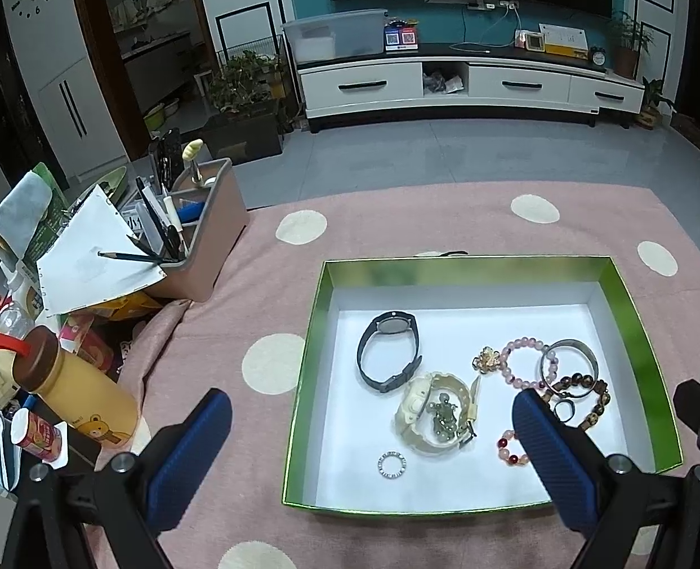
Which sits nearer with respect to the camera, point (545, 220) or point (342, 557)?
point (342, 557)

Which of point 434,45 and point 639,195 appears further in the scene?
point 434,45

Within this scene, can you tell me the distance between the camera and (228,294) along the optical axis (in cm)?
40.3

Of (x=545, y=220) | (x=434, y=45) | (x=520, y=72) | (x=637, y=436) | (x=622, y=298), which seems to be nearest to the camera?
(x=637, y=436)

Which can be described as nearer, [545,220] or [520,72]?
[545,220]

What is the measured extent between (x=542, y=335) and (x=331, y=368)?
0.21 m

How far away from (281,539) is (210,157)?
1962mm

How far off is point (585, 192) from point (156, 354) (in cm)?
63.7

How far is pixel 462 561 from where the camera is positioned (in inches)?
7.27

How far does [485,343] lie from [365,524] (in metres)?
0.19

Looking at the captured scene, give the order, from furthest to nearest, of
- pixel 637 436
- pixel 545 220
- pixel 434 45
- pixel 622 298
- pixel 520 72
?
pixel 434 45
pixel 520 72
pixel 545 220
pixel 622 298
pixel 637 436

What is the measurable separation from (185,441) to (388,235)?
0.38 meters

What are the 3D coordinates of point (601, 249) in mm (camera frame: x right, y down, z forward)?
(325, -48, 362)

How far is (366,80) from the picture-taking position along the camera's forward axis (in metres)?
1.49

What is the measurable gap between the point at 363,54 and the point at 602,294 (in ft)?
5.33

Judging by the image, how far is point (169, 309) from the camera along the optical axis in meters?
0.38

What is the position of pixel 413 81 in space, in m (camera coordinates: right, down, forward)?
(0.301, -1.012, 1.489)

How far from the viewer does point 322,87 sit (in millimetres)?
1520

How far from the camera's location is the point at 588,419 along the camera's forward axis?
227 millimetres

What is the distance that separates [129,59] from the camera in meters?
1.95

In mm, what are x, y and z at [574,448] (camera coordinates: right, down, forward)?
(57, 42, 67)

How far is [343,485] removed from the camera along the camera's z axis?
0.24 meters

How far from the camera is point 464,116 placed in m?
1.65
